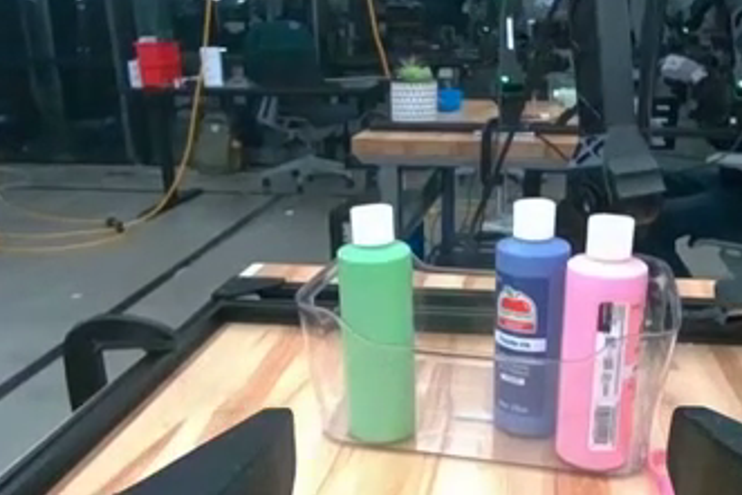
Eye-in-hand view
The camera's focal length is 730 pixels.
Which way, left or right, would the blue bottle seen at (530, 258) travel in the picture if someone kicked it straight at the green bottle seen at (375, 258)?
left
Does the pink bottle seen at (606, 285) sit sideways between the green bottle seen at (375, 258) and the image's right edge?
yes
